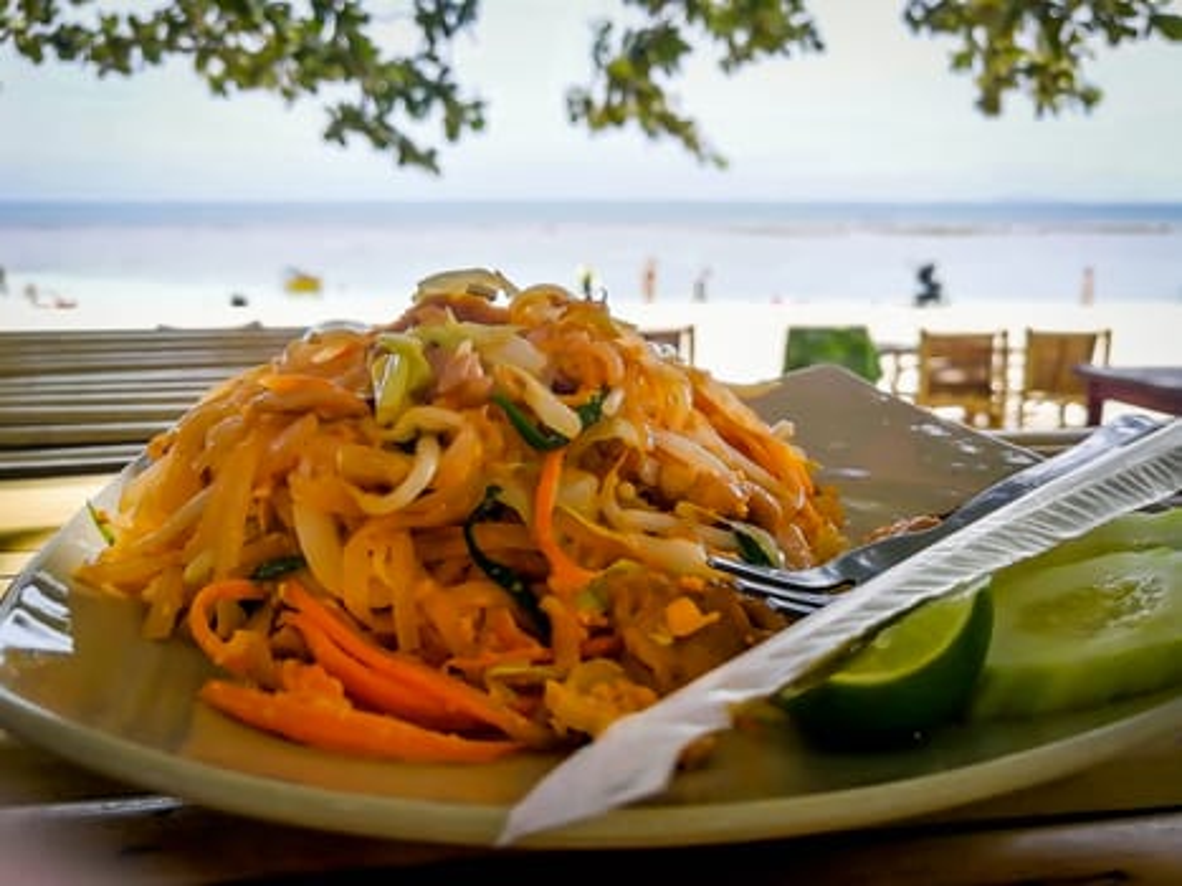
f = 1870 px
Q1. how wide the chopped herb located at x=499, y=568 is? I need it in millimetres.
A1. 4

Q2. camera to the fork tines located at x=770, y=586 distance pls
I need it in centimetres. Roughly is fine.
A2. 37

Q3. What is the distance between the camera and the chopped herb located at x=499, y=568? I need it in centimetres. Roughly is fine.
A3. 39

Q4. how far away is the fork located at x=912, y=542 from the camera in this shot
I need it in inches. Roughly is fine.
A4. 15

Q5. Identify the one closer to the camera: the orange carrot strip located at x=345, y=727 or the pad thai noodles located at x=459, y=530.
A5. orange carrot strip

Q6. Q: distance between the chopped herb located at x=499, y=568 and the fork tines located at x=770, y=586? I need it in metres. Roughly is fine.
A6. 0.06

